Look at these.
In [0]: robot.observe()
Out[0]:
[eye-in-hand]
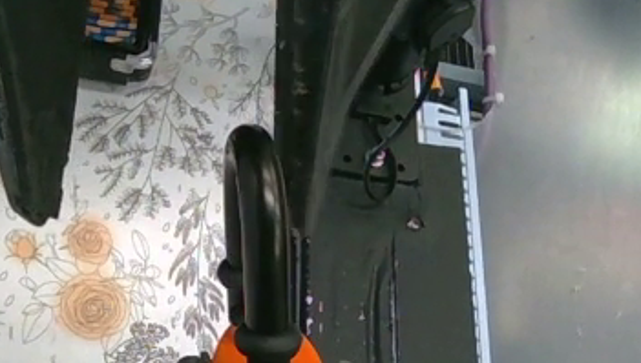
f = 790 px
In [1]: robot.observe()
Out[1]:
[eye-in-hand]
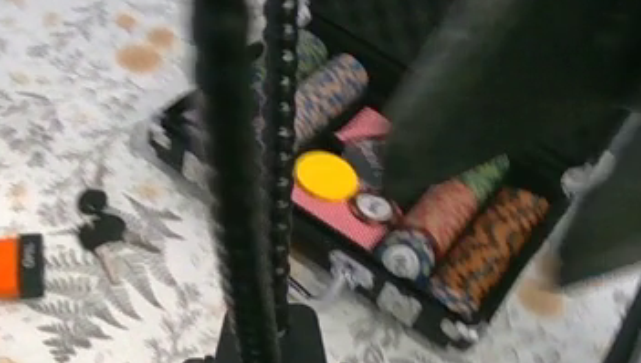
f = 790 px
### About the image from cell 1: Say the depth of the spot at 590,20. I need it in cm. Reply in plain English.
The distance from the camera to the spot at 590,20 is 15.4 cm.

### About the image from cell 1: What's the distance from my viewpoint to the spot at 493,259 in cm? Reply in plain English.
The distance between the lens and the spot at 493,259 is 59.5 cm.

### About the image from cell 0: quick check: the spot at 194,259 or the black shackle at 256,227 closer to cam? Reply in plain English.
Of the spot at 194,259 and the black shackle at 256,227, the shallower in depth is the black shackle at 256,227.

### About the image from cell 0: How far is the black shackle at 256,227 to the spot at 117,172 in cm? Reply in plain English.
Taking depth into account, the black shackle at 256,227 and the spot at 117,172 are 39.9 cm apart.

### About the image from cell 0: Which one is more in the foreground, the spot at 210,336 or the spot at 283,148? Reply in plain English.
Of the two, the spot at 210,336 and the spot at 283,148, the one nearest the camera is the spot at 283,148.

